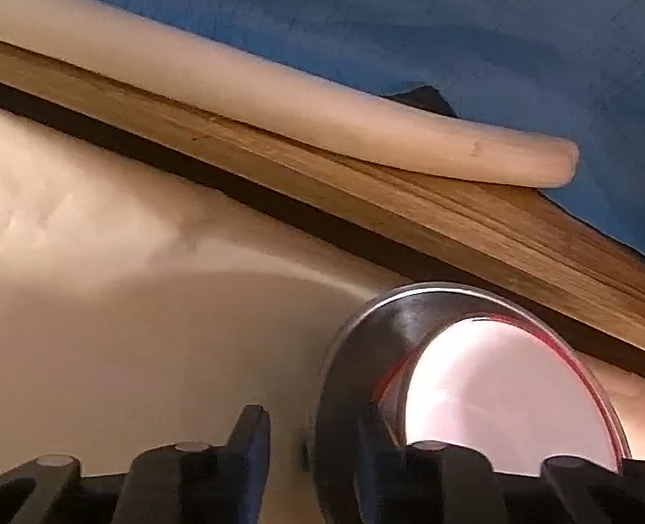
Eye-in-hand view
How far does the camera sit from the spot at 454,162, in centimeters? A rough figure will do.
Approx. 20 centimeters.
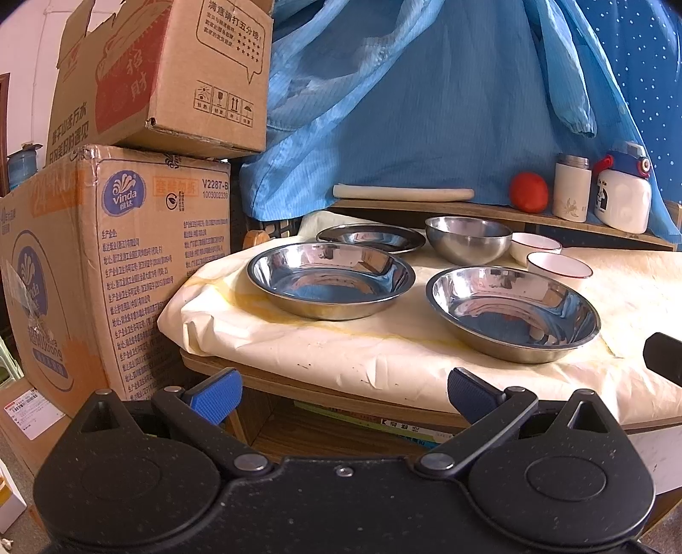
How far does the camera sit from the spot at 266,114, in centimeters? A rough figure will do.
Approx. 32 centimeters.
